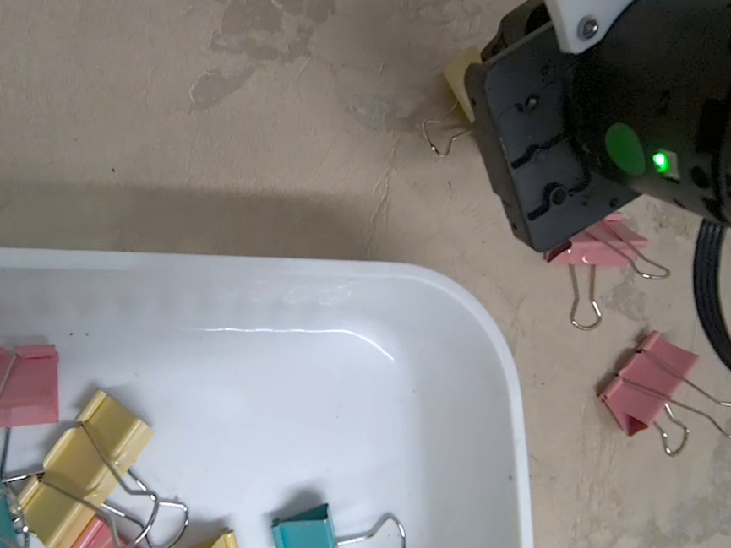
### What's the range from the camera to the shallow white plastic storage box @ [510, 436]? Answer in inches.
Around 8.4 in.

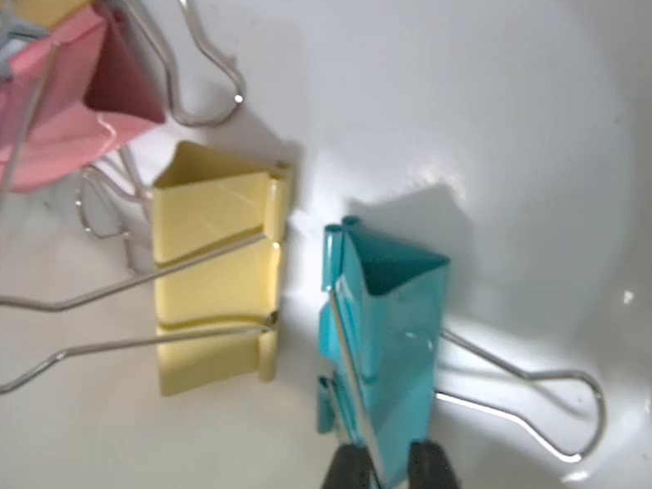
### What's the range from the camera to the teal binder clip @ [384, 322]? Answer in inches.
Around 4.3 in.

